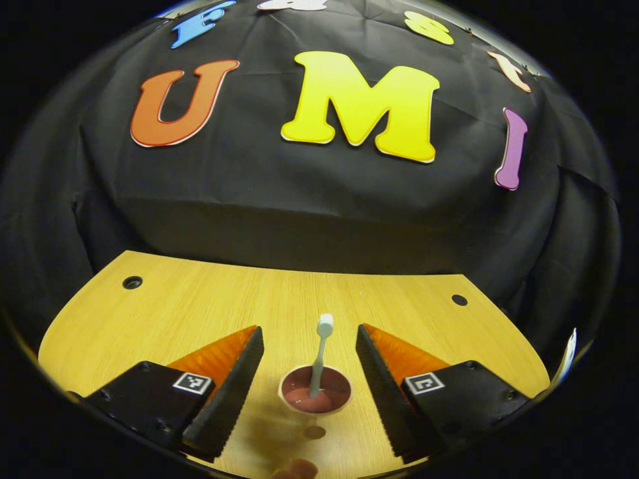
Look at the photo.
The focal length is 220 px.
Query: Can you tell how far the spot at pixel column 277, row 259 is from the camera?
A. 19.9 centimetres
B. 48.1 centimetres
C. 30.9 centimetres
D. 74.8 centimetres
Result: B
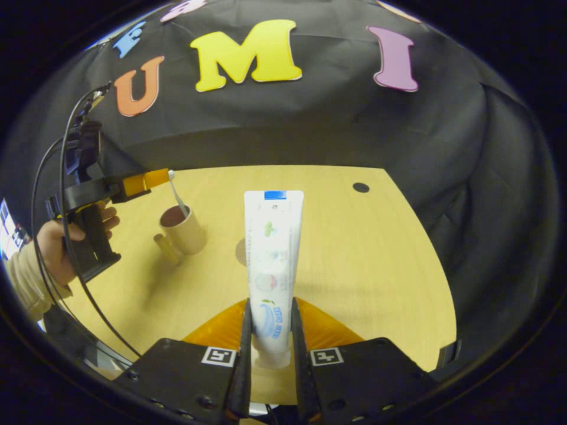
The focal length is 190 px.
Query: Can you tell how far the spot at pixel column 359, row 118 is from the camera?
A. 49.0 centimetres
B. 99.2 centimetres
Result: A
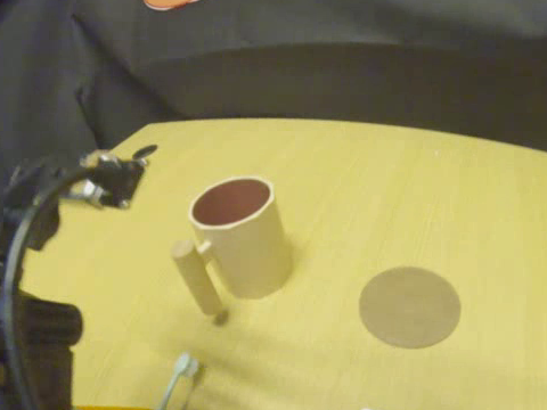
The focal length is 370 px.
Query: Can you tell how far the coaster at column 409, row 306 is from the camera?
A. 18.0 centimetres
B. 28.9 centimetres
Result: B
